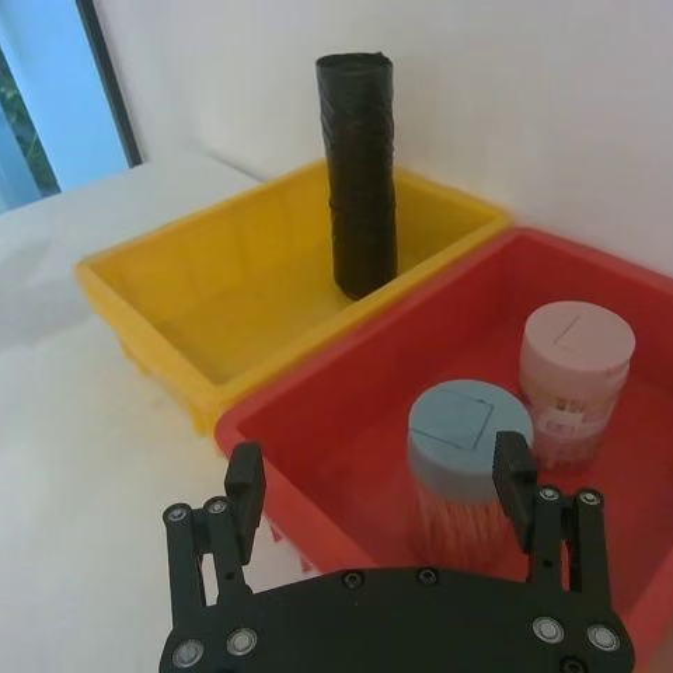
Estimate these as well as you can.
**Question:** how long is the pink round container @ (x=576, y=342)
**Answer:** around 8.6 cm

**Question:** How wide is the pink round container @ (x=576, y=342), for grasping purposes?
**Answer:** around 4.5 cm

